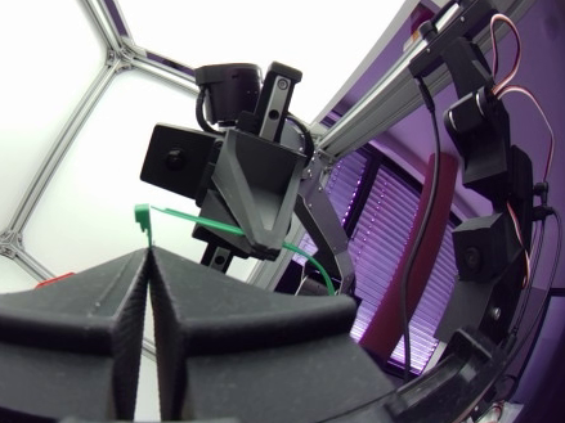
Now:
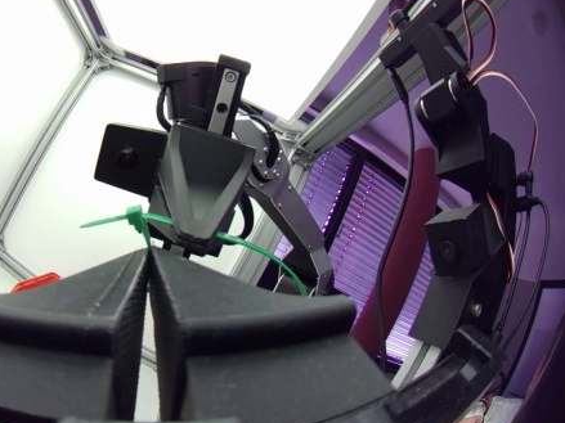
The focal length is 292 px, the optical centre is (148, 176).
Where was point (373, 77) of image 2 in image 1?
[396, 84]
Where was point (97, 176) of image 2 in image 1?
[143, 177]
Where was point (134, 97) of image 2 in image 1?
[156, 97]
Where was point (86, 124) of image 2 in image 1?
[108, 123]
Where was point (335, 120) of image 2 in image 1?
[357, 124]
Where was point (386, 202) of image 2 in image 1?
[400, 206]
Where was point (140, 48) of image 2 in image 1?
[162, 49]
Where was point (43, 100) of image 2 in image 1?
[64, 100]
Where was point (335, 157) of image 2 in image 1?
[350, 160]
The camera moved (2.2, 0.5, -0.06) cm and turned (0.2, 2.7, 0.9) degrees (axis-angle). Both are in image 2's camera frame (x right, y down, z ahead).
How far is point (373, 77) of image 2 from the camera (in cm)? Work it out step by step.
Match in image 1: (396, 84)
Lens distortion: too large to triangulate
Depth: about 35.6 cm
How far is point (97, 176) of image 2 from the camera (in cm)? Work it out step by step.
Match in image 1: (143, 177)
Lens distortion: small
Corrected for the turn = (143, 177) rotated by (-0.2, -2.7, -0.9) degrees = (129, 178)
Parallax in x = 129 - 97 = 32 px
Pixels from centre = 129 - 148 = -19 px
Depth = (focal length * move right - pixels from centre * move ahead) / parallax = (292 * 2.2 - (-19) * (-0.06)) / 32 = (642.4 - 1.14) / 32 = 641.26 / 32 = 20.0 cm
